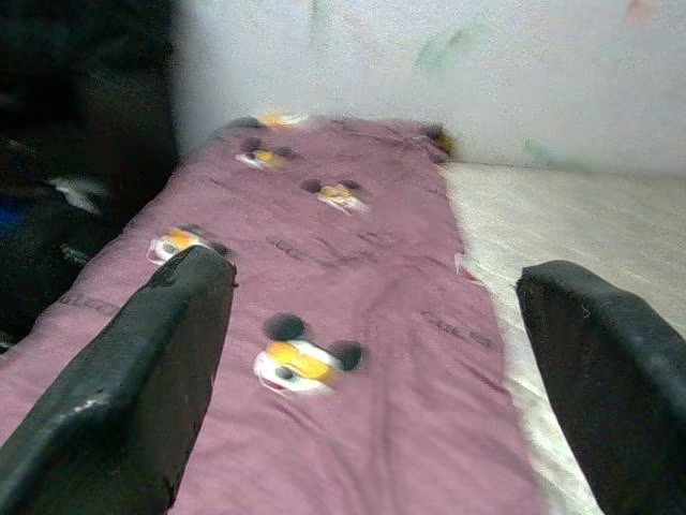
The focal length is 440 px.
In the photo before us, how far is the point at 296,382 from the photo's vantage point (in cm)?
51.4

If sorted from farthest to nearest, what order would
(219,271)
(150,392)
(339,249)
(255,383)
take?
(339,249) > (255,383) > (219,271) > (150,392)

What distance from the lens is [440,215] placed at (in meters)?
0.88

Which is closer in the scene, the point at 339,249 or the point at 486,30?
the point at 339,249

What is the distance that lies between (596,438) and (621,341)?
0.02 metres

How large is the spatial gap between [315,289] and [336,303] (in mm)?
45

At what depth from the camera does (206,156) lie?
3.434 feet

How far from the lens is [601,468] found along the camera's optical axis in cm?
7.3

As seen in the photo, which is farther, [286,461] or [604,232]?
[604,232]

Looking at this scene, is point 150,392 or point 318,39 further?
point 318,39

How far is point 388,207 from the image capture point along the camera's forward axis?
892mm

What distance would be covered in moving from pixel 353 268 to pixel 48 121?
69.4 cm

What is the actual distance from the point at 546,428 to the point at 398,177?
64.2 cm

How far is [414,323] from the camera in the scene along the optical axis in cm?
60.0

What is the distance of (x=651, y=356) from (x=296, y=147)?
1.05m

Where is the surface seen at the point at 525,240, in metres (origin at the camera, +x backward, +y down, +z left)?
(-0.848, -0.026, -0.357)

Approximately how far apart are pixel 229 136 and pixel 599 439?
44.92 inches

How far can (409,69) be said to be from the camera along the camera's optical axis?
1105mm

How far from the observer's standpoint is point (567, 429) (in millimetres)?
84

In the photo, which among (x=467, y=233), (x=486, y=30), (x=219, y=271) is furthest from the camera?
(x=486, y=30)

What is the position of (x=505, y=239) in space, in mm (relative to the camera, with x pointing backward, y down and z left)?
(-849, -28, -318)

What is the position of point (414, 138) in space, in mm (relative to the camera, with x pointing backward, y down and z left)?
(-1125, -295, -187)

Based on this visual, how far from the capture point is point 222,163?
1.01 m
